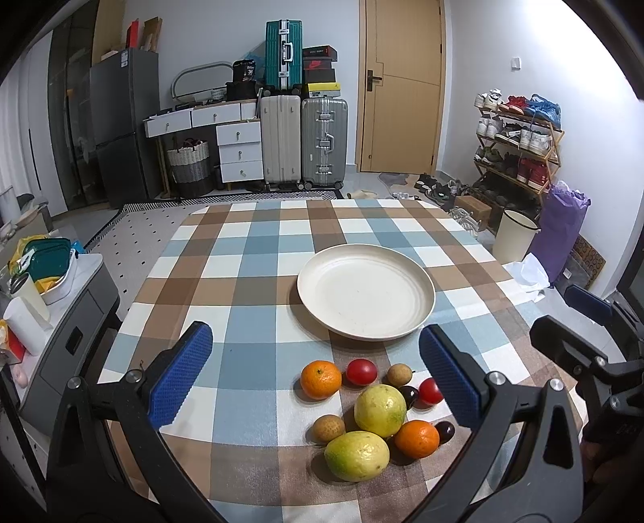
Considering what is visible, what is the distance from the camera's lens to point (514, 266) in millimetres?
1220

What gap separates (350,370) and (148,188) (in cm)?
276.6

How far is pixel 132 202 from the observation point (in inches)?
89.73

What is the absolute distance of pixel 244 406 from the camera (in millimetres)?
266

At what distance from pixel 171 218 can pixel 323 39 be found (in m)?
2.417

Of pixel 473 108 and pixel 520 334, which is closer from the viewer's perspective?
pixel 520 334

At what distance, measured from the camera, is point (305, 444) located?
0.227 metres

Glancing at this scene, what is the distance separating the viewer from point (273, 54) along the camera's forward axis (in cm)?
164.1

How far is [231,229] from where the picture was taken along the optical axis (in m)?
0.641

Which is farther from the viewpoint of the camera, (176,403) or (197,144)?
(197,144)

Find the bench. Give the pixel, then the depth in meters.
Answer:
(258,258), 0.537 meters

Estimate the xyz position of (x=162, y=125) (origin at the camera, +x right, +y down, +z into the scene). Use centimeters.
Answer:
(-150.0, -123.7, 185.3)

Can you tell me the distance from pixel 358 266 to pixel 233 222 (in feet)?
1.267

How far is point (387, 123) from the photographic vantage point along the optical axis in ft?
8.331

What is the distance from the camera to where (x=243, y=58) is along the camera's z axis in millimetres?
1923

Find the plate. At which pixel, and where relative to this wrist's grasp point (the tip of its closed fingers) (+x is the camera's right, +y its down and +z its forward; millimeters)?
(423,278), offset (208, 17, 311)

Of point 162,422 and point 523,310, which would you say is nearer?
point 162,422

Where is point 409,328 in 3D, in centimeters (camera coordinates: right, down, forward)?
(14.6, 11.8, 34.9)

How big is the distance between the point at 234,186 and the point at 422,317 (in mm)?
2375
